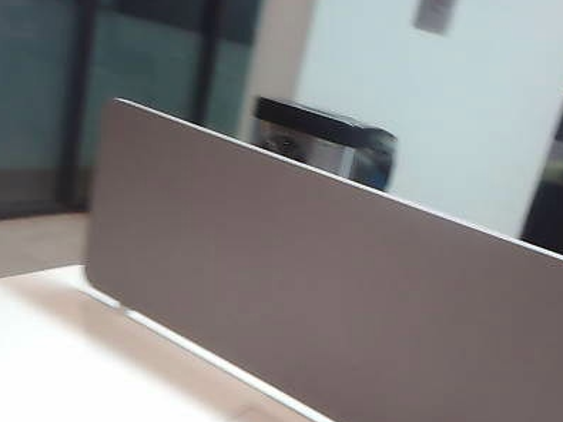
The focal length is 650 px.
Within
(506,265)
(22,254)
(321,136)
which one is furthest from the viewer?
(22,254)

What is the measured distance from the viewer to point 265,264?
0.912m

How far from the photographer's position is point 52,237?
3.408 m

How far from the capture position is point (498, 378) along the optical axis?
737 mm

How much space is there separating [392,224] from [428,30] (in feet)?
4.889

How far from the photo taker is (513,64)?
2.104 meters

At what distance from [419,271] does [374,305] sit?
0.260 ft

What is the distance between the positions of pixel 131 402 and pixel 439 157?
1.586 m

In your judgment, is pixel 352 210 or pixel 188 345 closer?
pixel 352 210

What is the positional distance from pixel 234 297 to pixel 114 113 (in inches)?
14.04

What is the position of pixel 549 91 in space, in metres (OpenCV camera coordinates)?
(0.876, -0.388, 2.115)

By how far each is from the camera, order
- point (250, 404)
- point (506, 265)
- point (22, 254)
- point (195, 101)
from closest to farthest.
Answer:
point (506, 265) < point (250, 404) < point (22, 254) < point (195, 101)

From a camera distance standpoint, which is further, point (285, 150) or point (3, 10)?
point (3, 10)

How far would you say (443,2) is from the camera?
2098mm

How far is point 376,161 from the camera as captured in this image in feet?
4.442

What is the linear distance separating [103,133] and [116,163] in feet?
0.179

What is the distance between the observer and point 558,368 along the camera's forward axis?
697 mm

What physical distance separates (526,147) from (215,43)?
278.6 cm

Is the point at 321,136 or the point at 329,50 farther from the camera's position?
the point at 329,50

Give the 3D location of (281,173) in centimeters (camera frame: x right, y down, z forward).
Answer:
(0.0, -5.1, 88.4)

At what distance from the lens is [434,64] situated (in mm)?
2122

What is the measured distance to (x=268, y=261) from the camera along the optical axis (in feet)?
2.978

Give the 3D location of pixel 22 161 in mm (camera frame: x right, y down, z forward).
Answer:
(-1416, -264, 3669)
